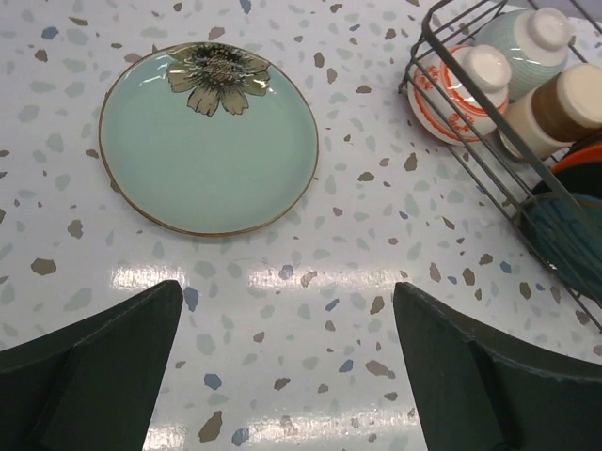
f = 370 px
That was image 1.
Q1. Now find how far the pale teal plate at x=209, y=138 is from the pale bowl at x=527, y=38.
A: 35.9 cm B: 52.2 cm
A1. A

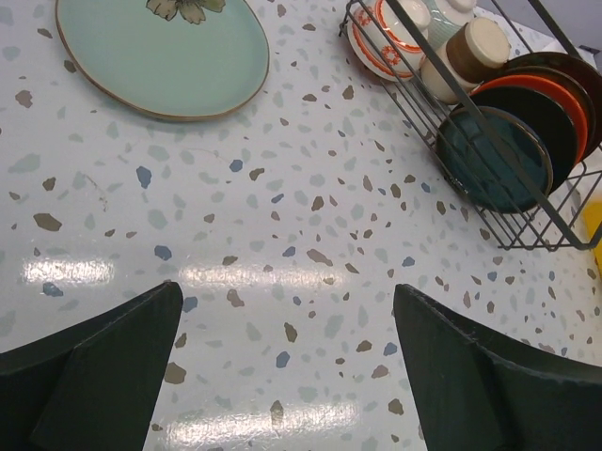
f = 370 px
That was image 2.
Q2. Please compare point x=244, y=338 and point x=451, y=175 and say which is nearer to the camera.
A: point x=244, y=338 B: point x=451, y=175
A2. A

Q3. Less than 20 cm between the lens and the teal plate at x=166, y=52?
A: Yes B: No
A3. B

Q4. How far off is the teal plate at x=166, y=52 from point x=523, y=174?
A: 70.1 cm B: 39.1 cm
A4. B

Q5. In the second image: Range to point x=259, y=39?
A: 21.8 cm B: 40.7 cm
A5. B

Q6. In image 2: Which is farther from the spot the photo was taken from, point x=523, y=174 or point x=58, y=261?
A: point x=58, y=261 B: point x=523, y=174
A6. B

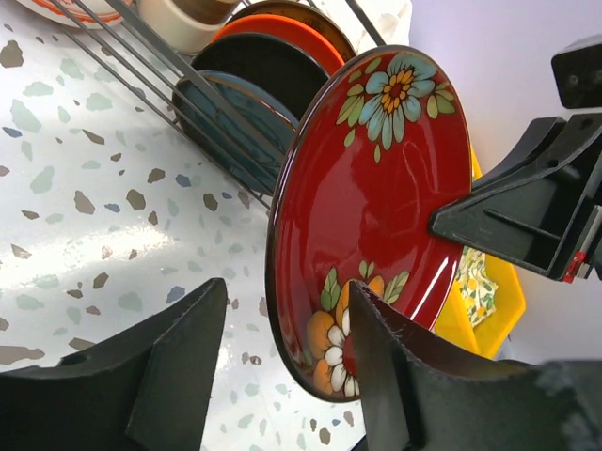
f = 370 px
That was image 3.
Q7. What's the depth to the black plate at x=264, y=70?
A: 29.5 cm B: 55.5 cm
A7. A

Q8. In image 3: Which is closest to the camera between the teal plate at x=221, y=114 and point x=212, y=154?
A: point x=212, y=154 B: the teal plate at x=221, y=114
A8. B

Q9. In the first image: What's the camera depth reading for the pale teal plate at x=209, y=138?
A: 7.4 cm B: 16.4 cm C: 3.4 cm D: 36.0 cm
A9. D

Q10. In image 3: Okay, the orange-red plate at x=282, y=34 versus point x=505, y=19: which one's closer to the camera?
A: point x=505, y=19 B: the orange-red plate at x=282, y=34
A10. B

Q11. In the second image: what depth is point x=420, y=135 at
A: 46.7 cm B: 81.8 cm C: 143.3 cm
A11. A

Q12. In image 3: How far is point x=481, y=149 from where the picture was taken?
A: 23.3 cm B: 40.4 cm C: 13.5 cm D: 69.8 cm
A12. D

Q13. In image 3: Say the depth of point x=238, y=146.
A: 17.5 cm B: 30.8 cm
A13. B

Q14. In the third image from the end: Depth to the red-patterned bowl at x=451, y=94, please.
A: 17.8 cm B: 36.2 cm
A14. B

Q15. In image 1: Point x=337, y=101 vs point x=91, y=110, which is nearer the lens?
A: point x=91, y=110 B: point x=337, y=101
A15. A

